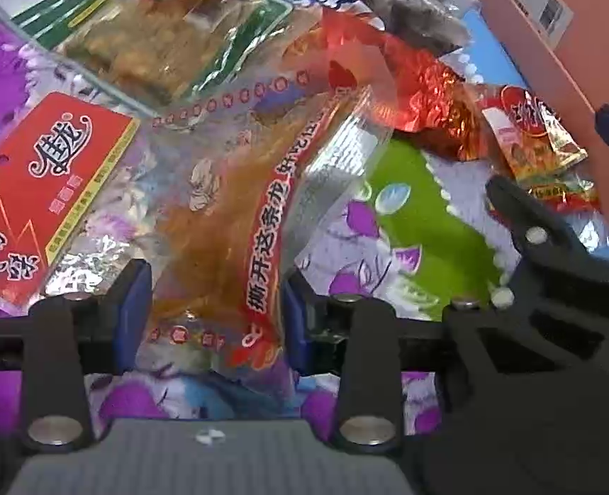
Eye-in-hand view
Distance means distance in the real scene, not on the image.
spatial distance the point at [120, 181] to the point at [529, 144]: 0.20 m
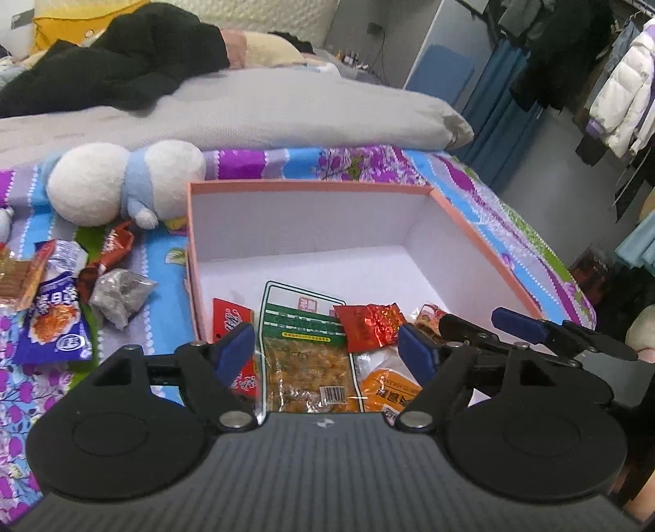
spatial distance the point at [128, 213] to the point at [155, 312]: 0.13 m
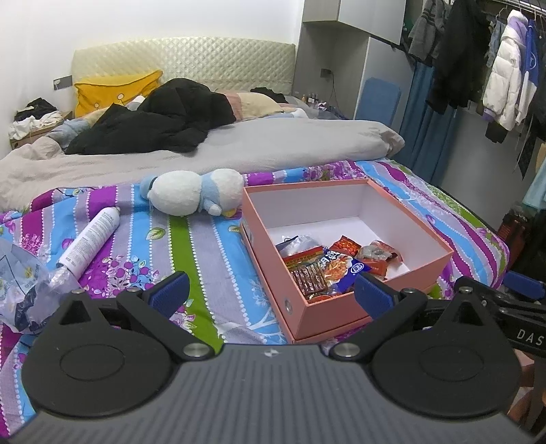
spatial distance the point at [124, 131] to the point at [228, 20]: 1.52 m
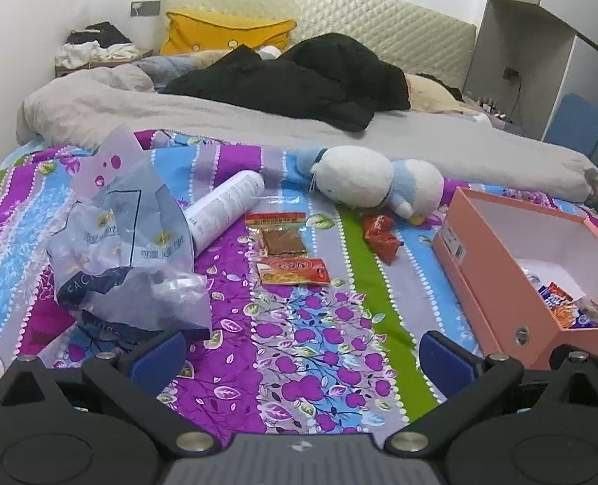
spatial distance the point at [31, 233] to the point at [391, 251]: 0.53 m
